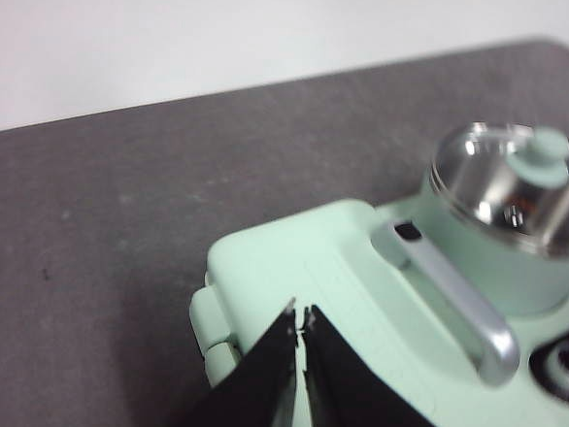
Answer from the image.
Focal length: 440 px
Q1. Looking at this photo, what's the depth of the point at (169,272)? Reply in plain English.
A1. 18.0 inches.

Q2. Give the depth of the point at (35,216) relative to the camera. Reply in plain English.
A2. Depth: 19.8 inches.

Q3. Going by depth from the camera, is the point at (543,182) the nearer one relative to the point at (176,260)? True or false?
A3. true

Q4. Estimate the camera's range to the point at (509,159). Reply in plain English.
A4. The depth is 14.0 inches.

